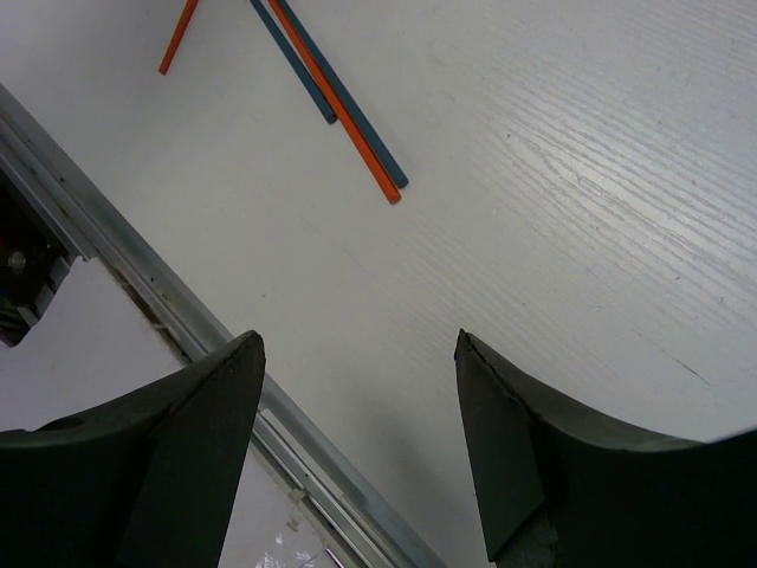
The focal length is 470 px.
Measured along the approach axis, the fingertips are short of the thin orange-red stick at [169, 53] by 10.2 inches.
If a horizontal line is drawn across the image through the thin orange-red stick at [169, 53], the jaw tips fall below it.
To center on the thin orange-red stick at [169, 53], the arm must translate left.
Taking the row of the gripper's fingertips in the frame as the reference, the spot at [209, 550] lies below it.
